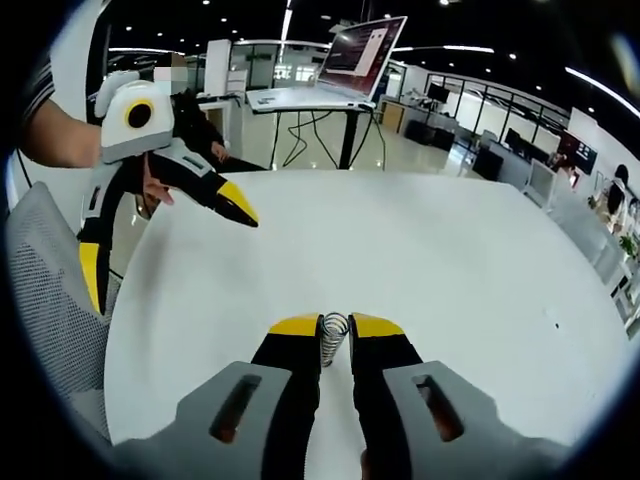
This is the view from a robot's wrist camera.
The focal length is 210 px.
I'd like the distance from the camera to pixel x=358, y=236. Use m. Roughly 0.297 m from the viewpoint.
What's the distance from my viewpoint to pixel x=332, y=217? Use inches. I'd say 12.9 in.
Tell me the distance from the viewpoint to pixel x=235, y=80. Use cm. Depth: 361.0 cm.
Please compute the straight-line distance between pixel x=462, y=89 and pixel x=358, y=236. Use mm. Somewhere around 5971 mm.
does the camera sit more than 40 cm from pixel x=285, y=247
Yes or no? no
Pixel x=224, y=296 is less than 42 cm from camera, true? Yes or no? yes
